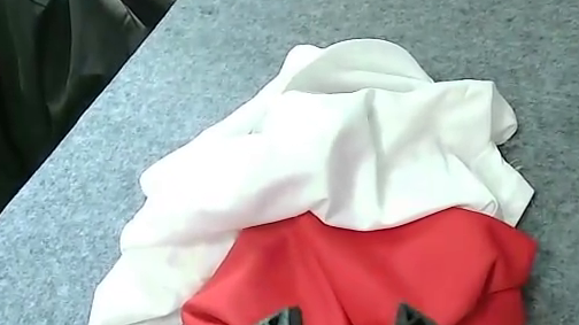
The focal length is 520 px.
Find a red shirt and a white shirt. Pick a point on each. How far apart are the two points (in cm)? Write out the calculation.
Red shirt: pixel (356, 280), depth ≈ 27.4 cm
White shirt: pixel (336, 145), depth ≈ 28.2 cm
Difference across the image ≈ 7.4 cm
Depth difference = 28.2 - 27.4 = 0.8 cm
Straight-line distance = sqrt(difference across the image^2 + depth difference^2) = sqrt(7.4^2 + 0.8^2) = 7.4 cm
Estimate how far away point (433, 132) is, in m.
0.32
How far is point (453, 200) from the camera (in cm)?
28.1
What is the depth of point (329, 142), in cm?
28.0
